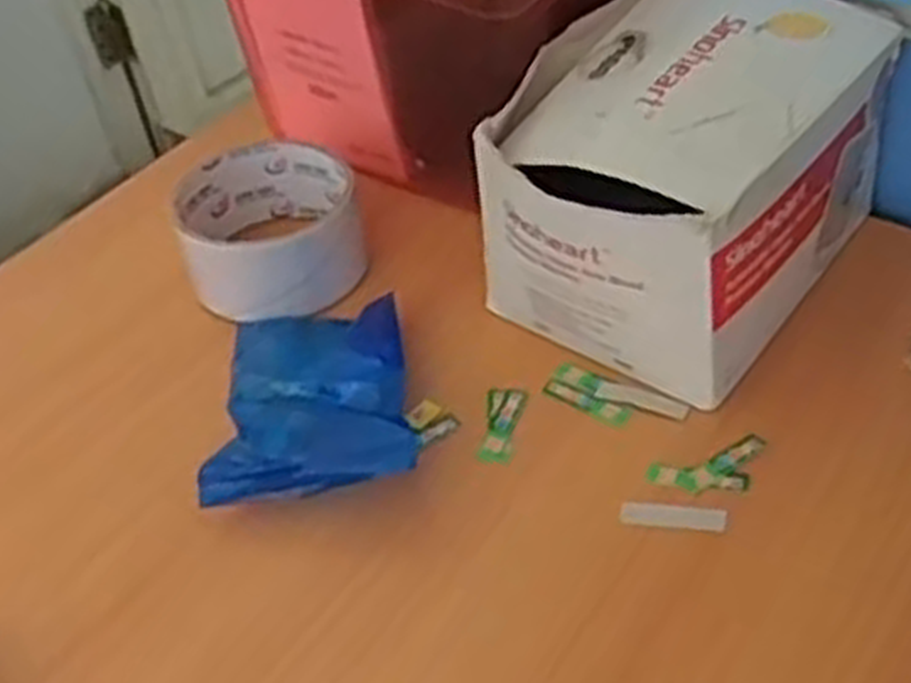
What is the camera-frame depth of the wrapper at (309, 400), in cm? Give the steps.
Edge pixels: (197, 483), (421, 438)
True size across the view ≈ 9.1 cm
Apparent size = sqrt((421 - 197)^2 + (483 - 438)^2) = 228 px
Focal length ≈ 1200 px
Depth = focal length * true size / apparent size = 1200 * 9.1 / 228 = 47.9 cm
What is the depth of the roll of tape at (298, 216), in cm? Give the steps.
Edge pixels: (174, 231), (365, 231)
True size across the view ≈ 8.7 cm
Apparent size = 365 - 174 = 191 px
Depth = focal length * true size / apparent size = 1200 * 8.7 / 191 = 54.7 cm
